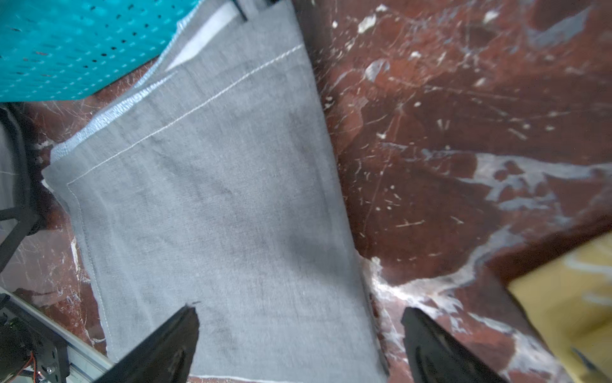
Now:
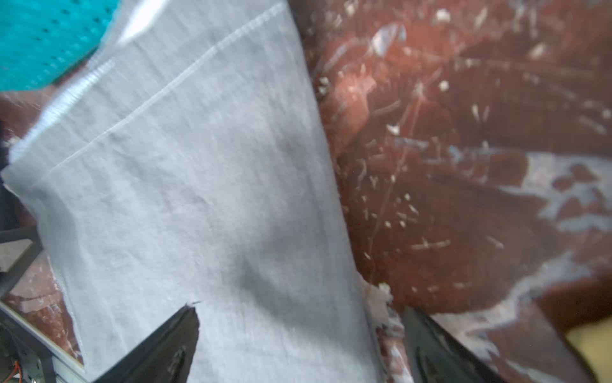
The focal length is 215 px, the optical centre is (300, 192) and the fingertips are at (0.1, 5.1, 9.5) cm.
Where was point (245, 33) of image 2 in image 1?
[272, 64]
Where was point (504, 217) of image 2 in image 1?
[462, 201]
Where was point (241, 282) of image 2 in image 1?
[260, 259]
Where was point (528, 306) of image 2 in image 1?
[482, 268]
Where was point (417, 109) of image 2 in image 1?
[398, 121]
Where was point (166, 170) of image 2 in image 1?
[199, 167]
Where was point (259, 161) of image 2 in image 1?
[279, 159]
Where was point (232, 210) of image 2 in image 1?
[254, 199]
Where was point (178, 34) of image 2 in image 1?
[220, 63]
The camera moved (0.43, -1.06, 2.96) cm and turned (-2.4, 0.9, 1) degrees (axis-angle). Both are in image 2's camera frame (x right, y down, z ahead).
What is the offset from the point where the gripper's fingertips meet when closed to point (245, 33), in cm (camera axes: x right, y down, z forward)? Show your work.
In image 1: (272, 64)
Lens distortion: small
Without the rotation = (272, 64) rotated by (2.4, -0.9, -1) degrees = (265, 52)
Disparity in x = 265 - 245 = 20 px
Pixels from centre = 265 - 300 = -35 px
Depth = (focal length × move right - pixels from centre × move ahead) / disparity = (215 × 0.43 - (-35) × 2.96) / 20 = (92.45 - (-103.6)) / 20 = 196.05 / 20 = 9.8 cm
Right of the camera ≈ -2.5 cm
Down from the camera ≈ -6.8 cm
From the fingertips = (right, down, depth) - fingertips = (-2.5, -6.8, 9.8) - (0.1, 5.1, 9.5) = (-2.6, -11.9, 0.3) cm
Between the fingers? no
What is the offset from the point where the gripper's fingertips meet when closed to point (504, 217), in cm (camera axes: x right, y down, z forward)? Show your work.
In image 1: (462, 201)
Lens distortion: small
Without the rotation = (462, 201) rotated by (2.4, -0.9, -1) degrees = (457, 189)
Disparity in x = 457 - 504 = -47 px
Pixels from centre = 457 - 300 = 157 px
Depth = (focal length × move right - pixels from centre × move ahead) / disparity = (215 × 0.43 - 157 × 2.96) / (-47) = (92.45 - 464.72) / (-47) = -372.27 / (-47) = 7.9 cm
Right of the camera = (x - centre x) × depth / focal length = (504 - 300) × 7.9 / 215 = 7.5 cm
Down from the camera = (y - centre y) × depth / focal length = (217 - 192) × 7.9 / 215 = 0.9 cm
From the fingertips = (right, down, depth) - fingertips = (7.5, 0.9, 7.9) - (0.1, 5.1, 9.5) = (7.4, -4.2, -1.6) cm
Between the fingers? no
